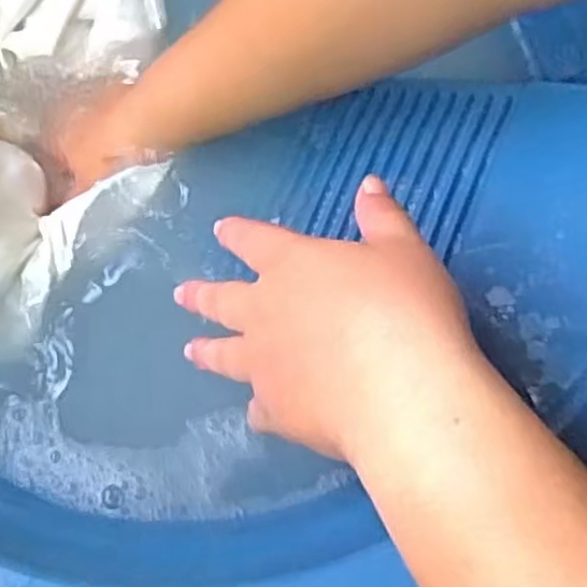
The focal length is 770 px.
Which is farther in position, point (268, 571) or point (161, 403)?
point (161, 403)

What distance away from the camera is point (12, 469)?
0.386 meters

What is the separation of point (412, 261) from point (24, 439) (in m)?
0.232

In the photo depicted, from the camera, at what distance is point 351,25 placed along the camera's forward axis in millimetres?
327

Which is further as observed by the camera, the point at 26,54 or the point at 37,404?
the point at 26,54

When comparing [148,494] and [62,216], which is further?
[62,216]

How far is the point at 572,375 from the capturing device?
329mm

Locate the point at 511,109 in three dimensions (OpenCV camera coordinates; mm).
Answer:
(108, -93, 386)

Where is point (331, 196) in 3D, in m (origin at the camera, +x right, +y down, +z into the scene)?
(0.020, -0.054, 0.419)

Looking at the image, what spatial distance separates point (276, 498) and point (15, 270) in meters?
0.185

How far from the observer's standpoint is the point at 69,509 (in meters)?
0.380

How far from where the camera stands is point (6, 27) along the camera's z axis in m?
0.448

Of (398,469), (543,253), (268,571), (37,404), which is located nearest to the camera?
(398,469)

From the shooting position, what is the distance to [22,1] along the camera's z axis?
0.444 metres

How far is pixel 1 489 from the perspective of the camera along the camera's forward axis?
1.246ft

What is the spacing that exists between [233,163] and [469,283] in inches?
5.88

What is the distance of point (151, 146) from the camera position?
0.416m

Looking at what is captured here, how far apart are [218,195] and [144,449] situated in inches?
5.54

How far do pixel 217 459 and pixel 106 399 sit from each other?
66 mm

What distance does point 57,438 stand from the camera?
393 mm

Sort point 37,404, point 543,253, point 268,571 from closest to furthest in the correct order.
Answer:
point 268,571 < point 543,253 < point 37,404

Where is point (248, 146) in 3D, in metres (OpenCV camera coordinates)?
(-0.026, -0.084, 0.432)

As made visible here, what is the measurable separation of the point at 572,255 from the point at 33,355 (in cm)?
27.3
